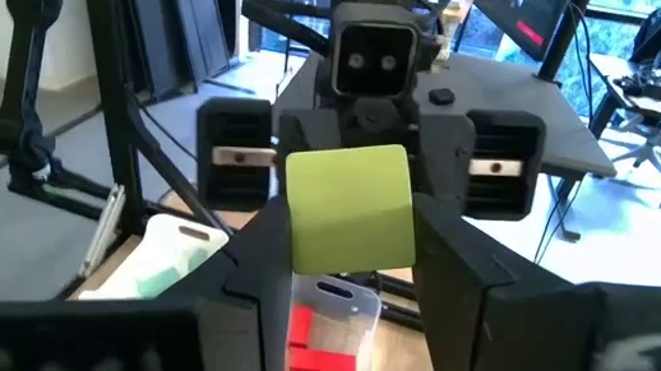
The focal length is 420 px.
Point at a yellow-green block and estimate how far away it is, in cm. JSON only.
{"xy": [346, 184], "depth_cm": 10.0}
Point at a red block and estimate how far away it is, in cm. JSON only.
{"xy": [301, 312], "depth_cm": 63.1}
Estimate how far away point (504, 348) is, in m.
0.06
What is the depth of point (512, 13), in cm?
111.9
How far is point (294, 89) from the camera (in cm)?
118.6
